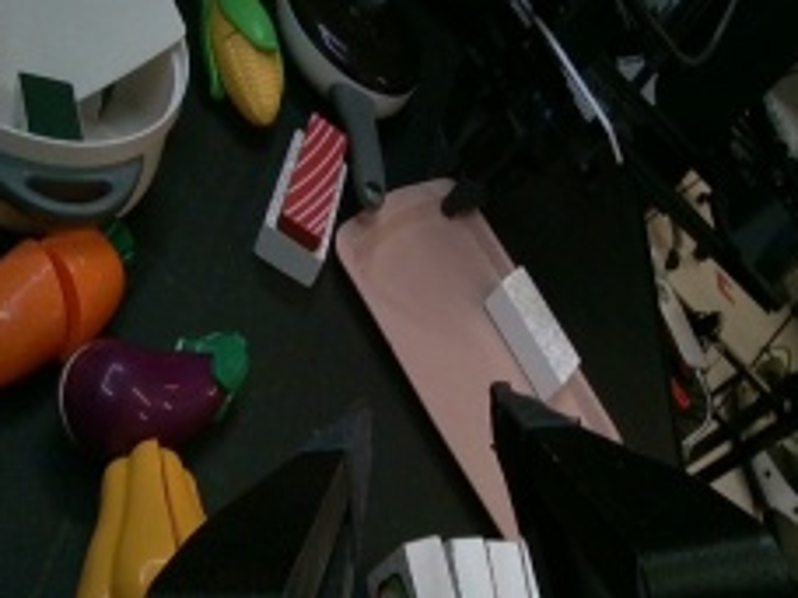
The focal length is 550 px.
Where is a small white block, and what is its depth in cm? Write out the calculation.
Position in the image: (519, 316)
Opposite edges: (512, 346), (554, 320)
Apparent span = √((554 - 512)² + (346 - 320)²) = 49 px
True span ≈ 3.5 cm
Depth = focal length × true span / apparent span = 550 × 3.5 / 49 = 39.3 cm
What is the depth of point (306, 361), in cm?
30.3
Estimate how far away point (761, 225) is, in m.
0.807
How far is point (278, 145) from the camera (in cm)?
36.2
